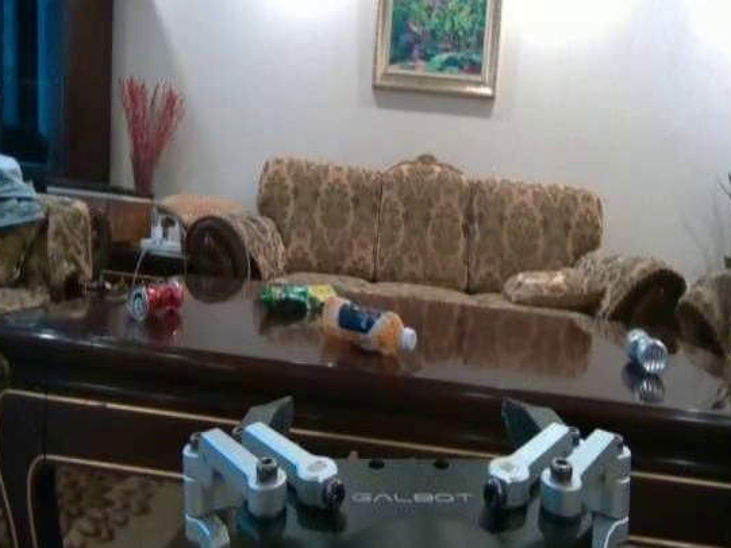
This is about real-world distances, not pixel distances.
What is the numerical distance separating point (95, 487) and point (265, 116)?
2.01m

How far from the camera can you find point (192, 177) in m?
3.00

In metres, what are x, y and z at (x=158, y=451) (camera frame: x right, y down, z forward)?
(-0.404, 0.261, 0.867)

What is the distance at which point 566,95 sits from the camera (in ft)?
9.03

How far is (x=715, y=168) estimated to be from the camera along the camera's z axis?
268.5 cm

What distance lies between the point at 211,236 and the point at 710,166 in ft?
9.81

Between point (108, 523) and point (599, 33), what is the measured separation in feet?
10.25

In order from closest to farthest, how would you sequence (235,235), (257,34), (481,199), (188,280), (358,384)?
(358,384), (188,280), (235,235), (481,199), (257,34)

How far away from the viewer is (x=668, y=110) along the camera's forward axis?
269.2 centimetres

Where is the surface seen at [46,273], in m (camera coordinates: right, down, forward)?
(-1.086, -0.002, 1.509)

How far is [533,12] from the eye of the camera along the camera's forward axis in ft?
8.96

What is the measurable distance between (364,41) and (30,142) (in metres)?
2.11

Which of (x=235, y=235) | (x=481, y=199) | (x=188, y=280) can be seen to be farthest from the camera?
(x=481, y=199)

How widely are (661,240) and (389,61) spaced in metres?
1.96

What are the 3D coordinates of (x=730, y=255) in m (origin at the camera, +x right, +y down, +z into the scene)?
(2.315, -0.086, 2.699)

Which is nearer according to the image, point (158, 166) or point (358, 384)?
point (358, 384)

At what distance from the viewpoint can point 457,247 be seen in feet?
8.36

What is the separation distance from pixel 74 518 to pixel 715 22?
145.70 inches

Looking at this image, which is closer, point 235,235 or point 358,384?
point 358,384

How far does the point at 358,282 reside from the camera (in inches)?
90.79

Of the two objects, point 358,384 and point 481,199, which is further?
point 481,199

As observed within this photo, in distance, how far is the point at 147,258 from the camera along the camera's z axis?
2.20m

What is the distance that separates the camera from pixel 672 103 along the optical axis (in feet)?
8.81
